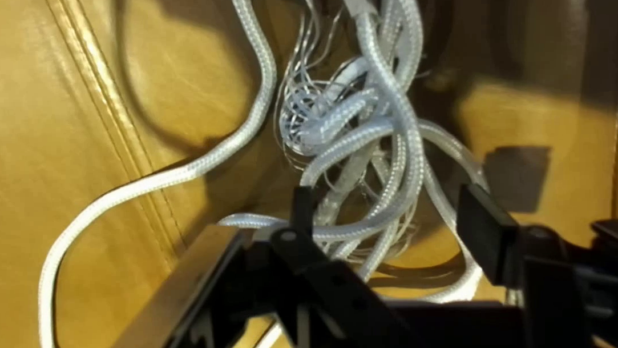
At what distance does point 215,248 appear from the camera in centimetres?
11.6

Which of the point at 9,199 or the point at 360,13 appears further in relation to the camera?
the point at 9,199

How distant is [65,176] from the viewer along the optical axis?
0.184 meters

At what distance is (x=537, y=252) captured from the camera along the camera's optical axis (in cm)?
10.7

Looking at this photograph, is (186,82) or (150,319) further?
(186,82)

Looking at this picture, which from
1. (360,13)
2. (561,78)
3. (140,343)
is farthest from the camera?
(561,78)

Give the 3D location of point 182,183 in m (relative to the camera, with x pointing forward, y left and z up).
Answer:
(0.188, 0.057, -0.004)

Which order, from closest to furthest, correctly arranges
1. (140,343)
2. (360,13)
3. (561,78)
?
(140,343) < (360,13) < (561,78)

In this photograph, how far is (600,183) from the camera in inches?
7.61

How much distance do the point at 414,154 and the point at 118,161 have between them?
12.5cm

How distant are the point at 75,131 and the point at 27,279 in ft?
0.260

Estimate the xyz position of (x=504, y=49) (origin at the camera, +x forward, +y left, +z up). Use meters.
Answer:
(0.169, -0.080, 0.051)

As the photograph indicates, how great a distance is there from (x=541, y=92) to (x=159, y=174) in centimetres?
16.8

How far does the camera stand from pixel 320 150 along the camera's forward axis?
0.561 feet

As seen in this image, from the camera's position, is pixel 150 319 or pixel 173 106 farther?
pixel 173 106

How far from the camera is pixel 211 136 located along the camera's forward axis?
0.594ft

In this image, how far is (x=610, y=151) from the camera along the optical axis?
18.7 cm

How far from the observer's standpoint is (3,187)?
0.184 meters

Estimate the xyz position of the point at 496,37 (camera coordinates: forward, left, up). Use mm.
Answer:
(167, -76, 55)

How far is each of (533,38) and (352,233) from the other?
0.108 metres

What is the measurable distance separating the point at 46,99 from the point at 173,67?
0.053m

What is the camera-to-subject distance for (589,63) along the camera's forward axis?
172mm

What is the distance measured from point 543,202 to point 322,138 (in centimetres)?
11.3
